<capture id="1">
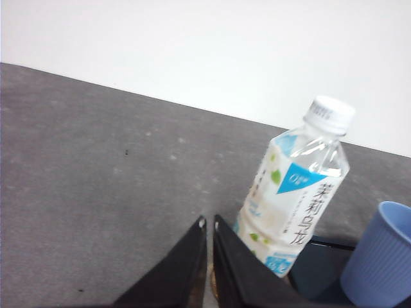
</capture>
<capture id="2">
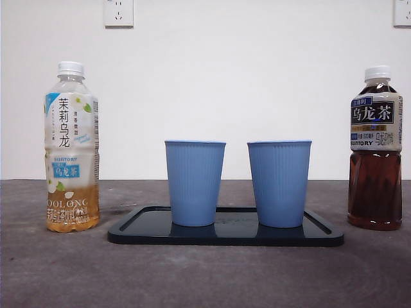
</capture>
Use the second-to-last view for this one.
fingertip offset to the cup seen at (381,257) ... 17 cm to the right, 13 cm down, 14 cm forward.
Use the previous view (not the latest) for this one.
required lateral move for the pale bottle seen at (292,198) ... Right.
